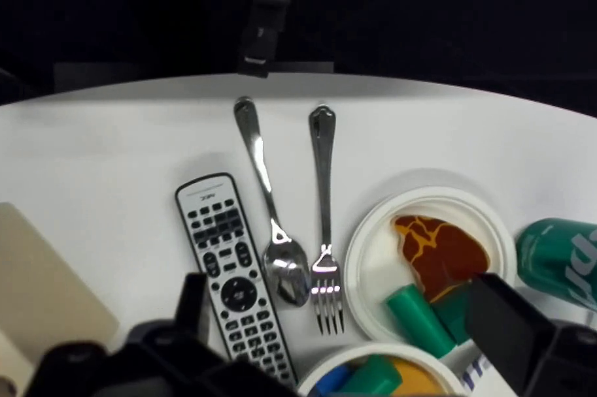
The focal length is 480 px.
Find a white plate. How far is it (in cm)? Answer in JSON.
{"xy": [377, 271], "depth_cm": 42.5}
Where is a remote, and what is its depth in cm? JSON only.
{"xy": [214, 221], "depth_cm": 39.1}
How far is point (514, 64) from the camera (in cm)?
118.6
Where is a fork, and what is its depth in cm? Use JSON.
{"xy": [325, 292], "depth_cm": 42.5}
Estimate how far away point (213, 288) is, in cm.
39.7
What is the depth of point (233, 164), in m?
0.408
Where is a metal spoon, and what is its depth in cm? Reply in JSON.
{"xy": [284, 256], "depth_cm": 41.9}
